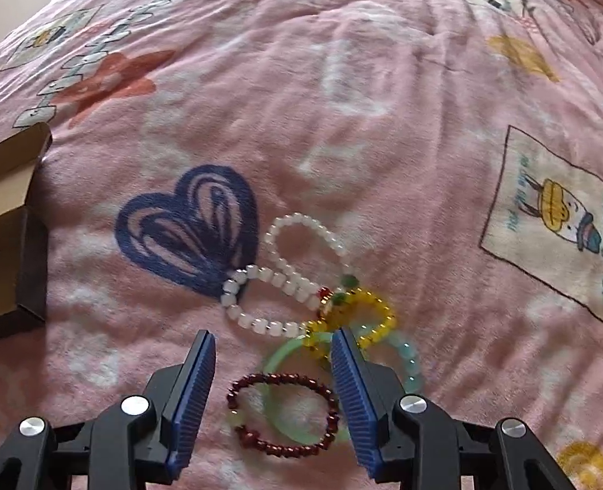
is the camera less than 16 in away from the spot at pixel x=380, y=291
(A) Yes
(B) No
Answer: A
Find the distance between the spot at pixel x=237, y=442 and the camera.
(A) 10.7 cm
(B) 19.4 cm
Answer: B
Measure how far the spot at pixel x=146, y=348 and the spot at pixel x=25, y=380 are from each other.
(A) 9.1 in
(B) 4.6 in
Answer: B
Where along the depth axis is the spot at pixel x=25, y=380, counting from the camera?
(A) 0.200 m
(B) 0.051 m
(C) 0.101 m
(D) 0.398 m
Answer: A
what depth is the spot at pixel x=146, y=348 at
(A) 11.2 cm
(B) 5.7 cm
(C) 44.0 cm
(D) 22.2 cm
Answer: D
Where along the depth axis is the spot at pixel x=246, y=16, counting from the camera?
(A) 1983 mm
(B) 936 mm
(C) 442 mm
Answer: C
